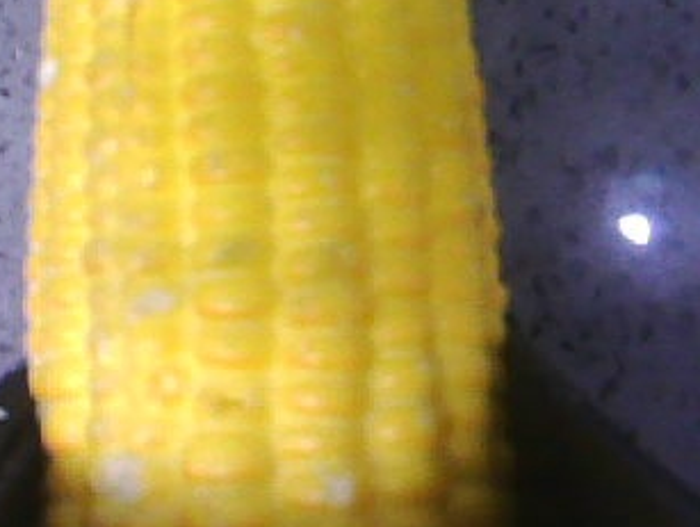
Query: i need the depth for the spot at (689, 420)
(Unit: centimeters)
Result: about 14.4 cm
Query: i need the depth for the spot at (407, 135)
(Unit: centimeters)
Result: about 10.1 cm
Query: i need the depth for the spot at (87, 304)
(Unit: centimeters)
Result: about 9.7 cm
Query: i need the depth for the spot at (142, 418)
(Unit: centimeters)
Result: about 9.3 cm
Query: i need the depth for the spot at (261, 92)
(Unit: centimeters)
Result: about 9.7 cm
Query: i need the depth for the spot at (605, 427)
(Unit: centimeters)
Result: about 10.1 cm
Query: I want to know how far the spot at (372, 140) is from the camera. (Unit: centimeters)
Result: about 9.9 cm
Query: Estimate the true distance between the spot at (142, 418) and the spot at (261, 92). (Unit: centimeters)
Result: about 2.9 cm
